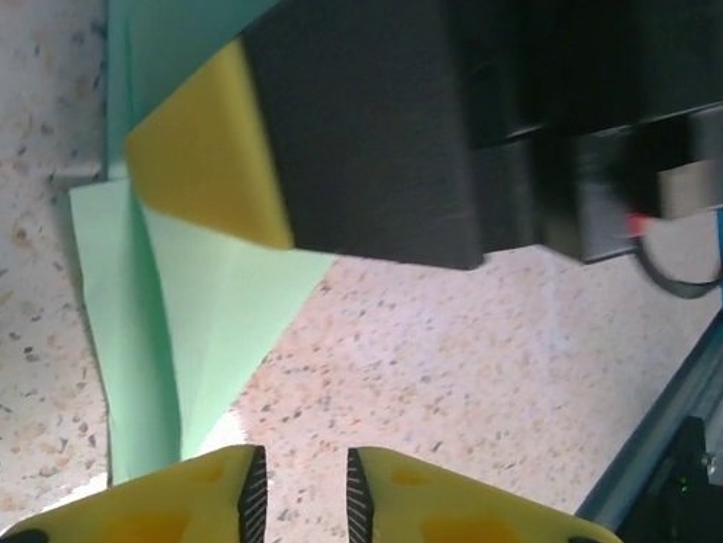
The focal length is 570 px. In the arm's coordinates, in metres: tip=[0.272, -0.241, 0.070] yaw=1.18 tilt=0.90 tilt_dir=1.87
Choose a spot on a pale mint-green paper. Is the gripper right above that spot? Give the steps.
Pale mint-green paper: pixel (191, 304)
Where the gripper would land: (135, 413)
Offset right in the image ≈ 0.015 m
Offset up in the image ≈ 0.026 m
Image right, in the arm's axes = (cos(yaw), sin(yaw)) = (cos(1.18), sin(1.18)) = (0.381, 0.925)
Image up, in the arm's axes = (-sin(yaw), cos(yaw)) = (-0.925, 0.381)
Move = offset right · image right + offset up · image up = 0.015 · (0.381, 0.925) + 0.026 · (-0.925, 0.381) = (-0.018, 0.024) m
Target = tip + move = (0.272, -0.241) + (-0.018, 0.024) = (0.254, -0.217) m
Distance to move = √((-0.018)² + 0.024²) = 0.030 m
Lined up (within 0.02 m)? 0.030 ≥ 0.02, so no
